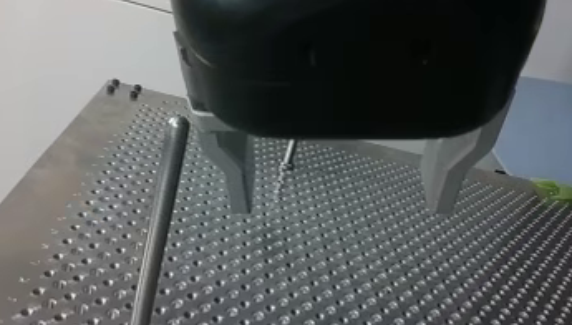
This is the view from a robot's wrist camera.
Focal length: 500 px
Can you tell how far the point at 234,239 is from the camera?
Around 18.0 inches

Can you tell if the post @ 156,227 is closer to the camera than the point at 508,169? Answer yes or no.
Yes

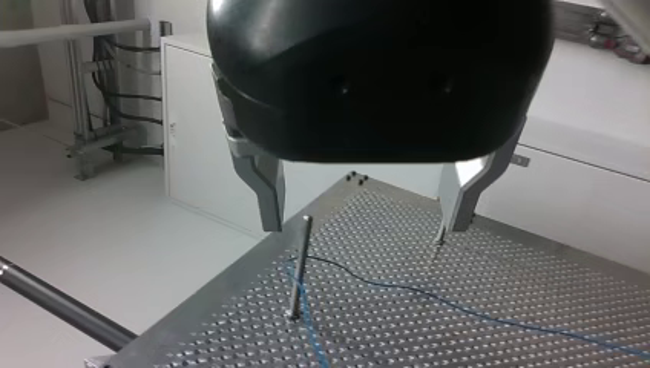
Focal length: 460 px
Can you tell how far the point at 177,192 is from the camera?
Around 79.9 inches

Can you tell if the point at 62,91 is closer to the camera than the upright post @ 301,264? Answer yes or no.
No

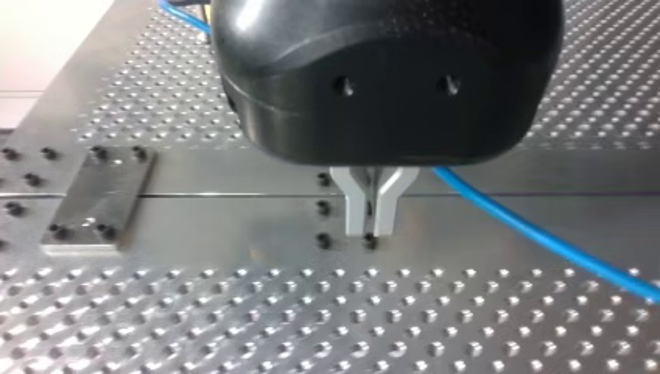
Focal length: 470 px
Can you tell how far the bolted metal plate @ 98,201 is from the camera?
Around 12.8 inches

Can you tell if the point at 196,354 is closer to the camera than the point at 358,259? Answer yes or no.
Yes

